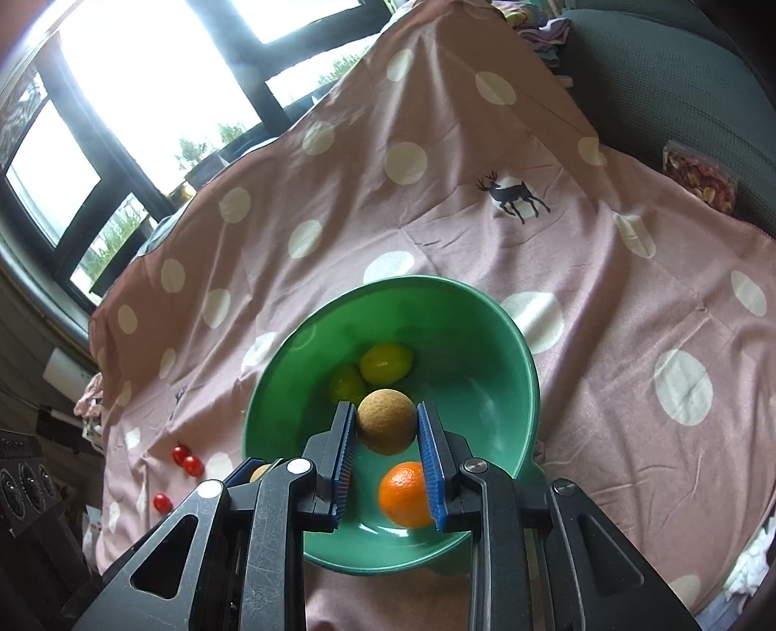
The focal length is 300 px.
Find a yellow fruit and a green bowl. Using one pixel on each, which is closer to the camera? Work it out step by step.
Yellow fruit: at (386, 362), depth: about 24.9 cm
Green bowl: at (473, 367), depth: about 22.5 cm
Compare the depths: 22.5 < 24.9
Closer to the camera: green bowl
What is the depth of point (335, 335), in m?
0.260
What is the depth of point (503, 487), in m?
0.068
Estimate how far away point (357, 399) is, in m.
0.248
